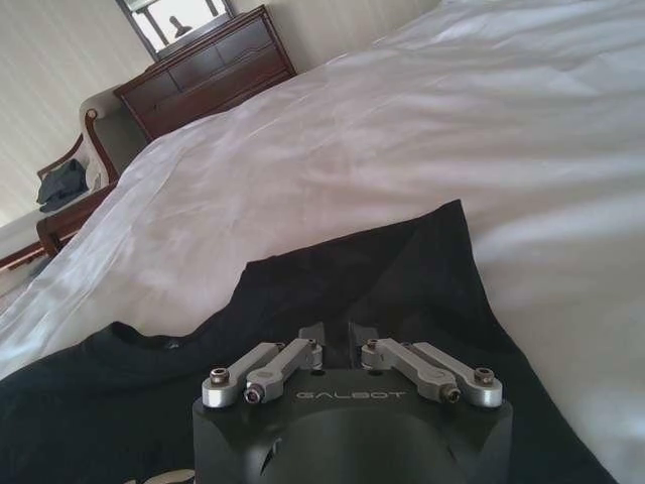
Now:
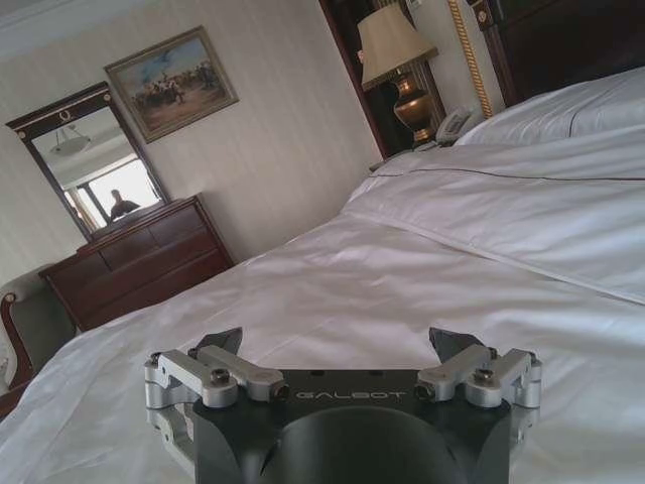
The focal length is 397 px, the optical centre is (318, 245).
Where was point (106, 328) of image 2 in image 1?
[184, 128]
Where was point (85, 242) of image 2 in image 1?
[152, 61]
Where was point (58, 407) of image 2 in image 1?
[151, 181]
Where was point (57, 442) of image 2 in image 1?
[155, 200]
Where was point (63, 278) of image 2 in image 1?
[137, 97]
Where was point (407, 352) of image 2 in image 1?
[552, 92]
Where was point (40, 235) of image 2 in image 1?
[109, 52]
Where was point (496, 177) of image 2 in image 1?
out of view
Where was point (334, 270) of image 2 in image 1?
[439, 47]
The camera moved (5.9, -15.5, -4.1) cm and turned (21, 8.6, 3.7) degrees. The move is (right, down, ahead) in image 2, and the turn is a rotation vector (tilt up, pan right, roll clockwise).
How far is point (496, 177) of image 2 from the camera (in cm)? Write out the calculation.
In image 1: out of view, so can't triangulate
Estimated depth ≈ 79.7 cm
